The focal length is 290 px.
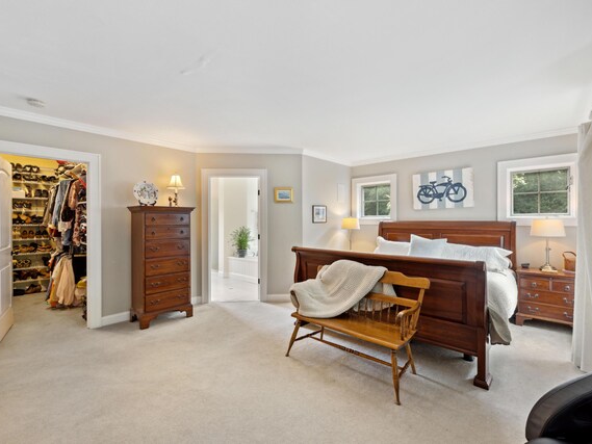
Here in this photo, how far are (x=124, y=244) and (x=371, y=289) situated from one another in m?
3.23

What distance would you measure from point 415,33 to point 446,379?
258cm

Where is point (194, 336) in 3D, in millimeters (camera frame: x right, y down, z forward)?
(-1143, 1290, 3350)

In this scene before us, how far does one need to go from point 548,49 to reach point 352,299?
237cm

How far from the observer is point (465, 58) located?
2.07 meters

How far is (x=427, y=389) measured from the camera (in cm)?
222

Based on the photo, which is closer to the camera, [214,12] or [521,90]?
[214,12]

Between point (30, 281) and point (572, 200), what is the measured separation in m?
8.53

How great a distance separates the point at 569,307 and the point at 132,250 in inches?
212

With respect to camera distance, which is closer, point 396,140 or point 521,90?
point 521,90

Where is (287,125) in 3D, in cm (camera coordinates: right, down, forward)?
(-10, -120, 363)

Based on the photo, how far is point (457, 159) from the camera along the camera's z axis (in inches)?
178

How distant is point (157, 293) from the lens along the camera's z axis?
3.74 metres

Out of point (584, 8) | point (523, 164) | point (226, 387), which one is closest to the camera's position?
point (584, 8)

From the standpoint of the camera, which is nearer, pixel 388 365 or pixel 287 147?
pixel 388 365

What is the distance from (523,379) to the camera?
2.35m

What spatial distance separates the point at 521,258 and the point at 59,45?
5285 mm

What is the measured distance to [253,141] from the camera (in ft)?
14.4

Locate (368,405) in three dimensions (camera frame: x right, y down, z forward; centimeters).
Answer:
(52, 130, 205)

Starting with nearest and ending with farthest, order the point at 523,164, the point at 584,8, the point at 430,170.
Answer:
the point at 584,8, the point at 523,164, the point at 430,170

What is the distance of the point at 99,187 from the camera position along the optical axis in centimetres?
370

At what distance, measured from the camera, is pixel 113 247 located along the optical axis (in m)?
3.84

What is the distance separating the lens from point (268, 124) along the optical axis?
3.58 meters
